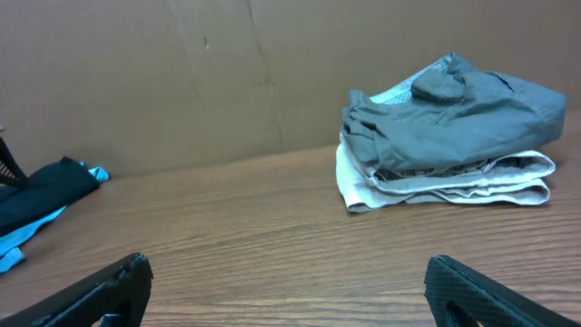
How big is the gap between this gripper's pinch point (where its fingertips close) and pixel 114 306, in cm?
4.9

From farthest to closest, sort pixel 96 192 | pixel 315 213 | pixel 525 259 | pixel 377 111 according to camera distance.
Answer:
pixel 96 192 → pixel 377 111 → pixel 315 213 → pixel 525 259

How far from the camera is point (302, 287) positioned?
0.32 meters

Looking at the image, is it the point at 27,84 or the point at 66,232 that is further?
the point at 27,84

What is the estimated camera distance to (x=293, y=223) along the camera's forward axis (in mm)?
418

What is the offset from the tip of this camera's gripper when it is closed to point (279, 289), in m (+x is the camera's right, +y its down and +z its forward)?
(-0.009, 0.104, 0.226)

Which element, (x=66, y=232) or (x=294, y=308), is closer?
(x=294, y=308)

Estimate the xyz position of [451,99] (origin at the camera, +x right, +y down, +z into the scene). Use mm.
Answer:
(273, -105, 488)

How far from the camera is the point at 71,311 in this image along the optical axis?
0.203 feet

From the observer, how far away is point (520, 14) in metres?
0.52

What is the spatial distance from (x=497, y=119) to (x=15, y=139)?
97.8 cm

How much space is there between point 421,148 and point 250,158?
0.39 meters

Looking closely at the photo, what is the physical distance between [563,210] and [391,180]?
18.9cm

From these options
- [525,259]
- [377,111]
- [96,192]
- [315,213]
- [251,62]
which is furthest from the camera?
[96,192]

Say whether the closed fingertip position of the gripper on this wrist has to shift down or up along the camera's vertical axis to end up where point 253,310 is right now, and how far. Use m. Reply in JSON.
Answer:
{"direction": "down", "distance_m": 0.117}

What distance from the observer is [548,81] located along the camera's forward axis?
1.853ft

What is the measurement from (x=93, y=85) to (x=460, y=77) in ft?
2.36

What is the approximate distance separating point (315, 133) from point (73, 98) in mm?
535

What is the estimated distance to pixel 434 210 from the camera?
0.38 m

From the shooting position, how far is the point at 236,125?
64.9 cm

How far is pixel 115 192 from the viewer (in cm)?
65.0

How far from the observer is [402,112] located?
1.724ft

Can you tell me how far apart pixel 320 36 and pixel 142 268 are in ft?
1.82

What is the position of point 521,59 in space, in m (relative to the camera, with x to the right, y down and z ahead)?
(0.444, -0.195, 0.553)

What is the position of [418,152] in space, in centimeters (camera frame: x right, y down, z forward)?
(16.5, -1.3, 37.0)

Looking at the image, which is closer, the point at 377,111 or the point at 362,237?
the point at 362,237

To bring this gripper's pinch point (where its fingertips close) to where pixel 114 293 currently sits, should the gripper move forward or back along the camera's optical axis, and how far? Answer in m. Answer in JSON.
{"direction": "back", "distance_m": 0.018}
